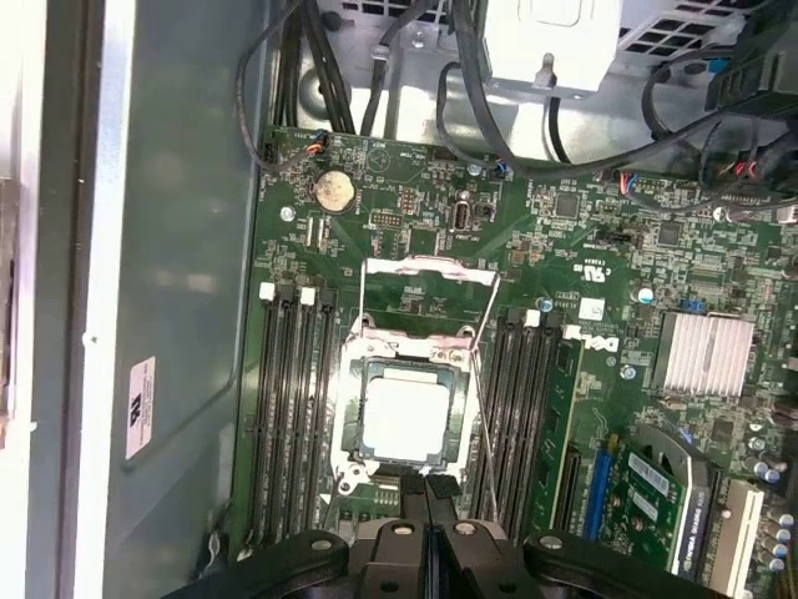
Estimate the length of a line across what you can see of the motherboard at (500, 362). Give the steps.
True span ≈ 30.6 cm
Edge pixels: (246, 341), (788, 386)
Span in the image = √((788 - 246)² + (386 - 341)²) = 544 px
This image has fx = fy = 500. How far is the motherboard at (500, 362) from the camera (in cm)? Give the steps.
Distance = focal length · true span / span in the image = 500 · 30.6 / 544 = 28.1 cm
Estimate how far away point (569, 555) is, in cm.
10.0
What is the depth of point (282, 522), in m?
0.279
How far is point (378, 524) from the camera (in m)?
0.114
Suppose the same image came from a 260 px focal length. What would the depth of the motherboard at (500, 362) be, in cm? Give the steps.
Distance = focal length · true span / span in the image = 260 · 30.6 / 544 = 14.6 cm
